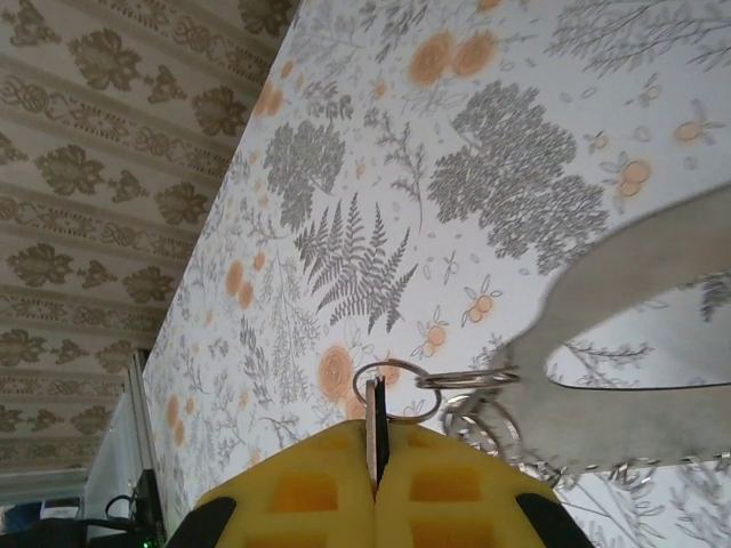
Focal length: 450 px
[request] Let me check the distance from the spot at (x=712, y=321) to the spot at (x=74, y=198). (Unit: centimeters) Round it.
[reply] 65 centimeters
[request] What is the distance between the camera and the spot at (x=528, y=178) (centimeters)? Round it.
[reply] 24 centimeters
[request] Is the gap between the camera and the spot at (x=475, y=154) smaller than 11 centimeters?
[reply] No
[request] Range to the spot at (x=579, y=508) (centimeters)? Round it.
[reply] 19 centimeters
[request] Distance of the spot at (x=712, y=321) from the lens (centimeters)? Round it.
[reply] 17 centimeters
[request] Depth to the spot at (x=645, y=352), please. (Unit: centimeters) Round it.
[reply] 18 centimeters
